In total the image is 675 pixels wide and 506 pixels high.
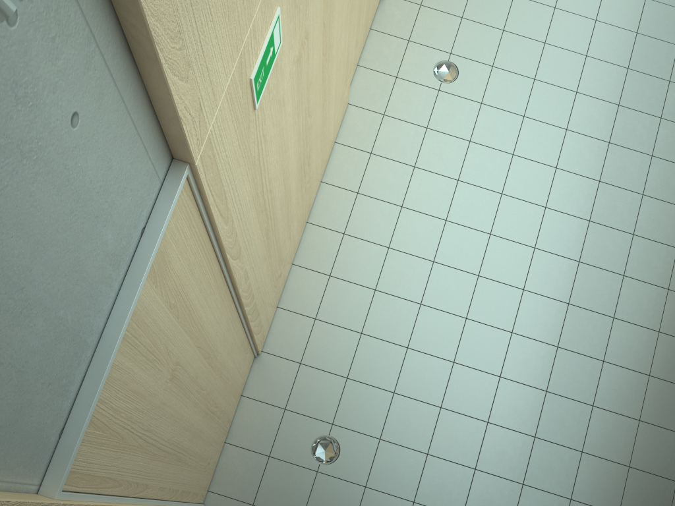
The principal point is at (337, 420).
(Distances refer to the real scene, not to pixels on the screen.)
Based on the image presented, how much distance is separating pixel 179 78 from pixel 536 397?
9.72ft

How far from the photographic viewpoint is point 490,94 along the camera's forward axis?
408 cm

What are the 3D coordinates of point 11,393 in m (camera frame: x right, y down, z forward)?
(-0.73, -0.06, 1.25)

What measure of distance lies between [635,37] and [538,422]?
3085mm

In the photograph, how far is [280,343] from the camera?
3710 millimetres

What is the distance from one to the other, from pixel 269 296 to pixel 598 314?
2243 millimetres

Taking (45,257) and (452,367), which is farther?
(452,367)

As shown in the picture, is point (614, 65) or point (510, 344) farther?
point (614, 65)

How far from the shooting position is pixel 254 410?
3628 mm

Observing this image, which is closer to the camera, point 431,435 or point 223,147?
point 223,147

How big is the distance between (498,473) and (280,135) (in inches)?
92.8

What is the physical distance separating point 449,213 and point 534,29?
1.66 meters

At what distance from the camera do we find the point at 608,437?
12.1ft

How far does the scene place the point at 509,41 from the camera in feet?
13.7

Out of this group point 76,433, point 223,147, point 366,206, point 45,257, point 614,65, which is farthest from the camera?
point 614,65

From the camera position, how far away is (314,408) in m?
3.65

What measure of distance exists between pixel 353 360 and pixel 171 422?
1.63m

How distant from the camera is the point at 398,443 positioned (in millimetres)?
3629

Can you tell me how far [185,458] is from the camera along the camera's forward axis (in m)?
2.75

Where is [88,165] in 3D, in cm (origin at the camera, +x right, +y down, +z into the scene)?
(-57, -58, 127)

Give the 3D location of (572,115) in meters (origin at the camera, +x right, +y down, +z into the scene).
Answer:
(1.71, -2.22, 4.08)

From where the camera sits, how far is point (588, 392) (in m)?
3.74

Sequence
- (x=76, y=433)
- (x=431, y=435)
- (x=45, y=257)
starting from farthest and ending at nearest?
(x=431, y=435)
(x=76, y=433)
(x=45, y=257)
